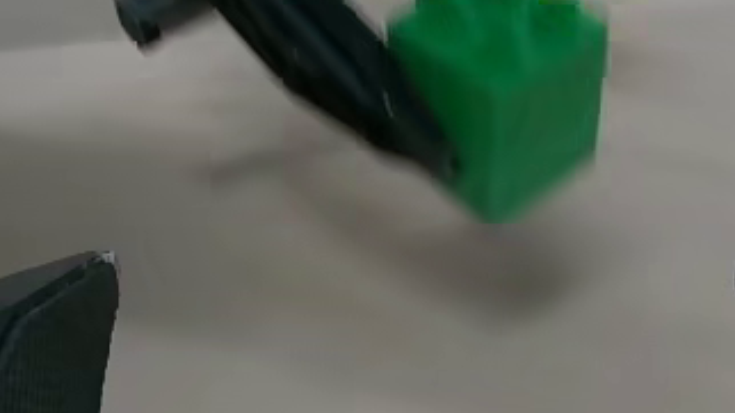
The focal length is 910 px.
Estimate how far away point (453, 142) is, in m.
0.200
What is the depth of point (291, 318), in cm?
23.6
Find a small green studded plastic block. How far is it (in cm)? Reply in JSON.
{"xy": [501, 51], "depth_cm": 19.1}
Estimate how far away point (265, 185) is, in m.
0.276
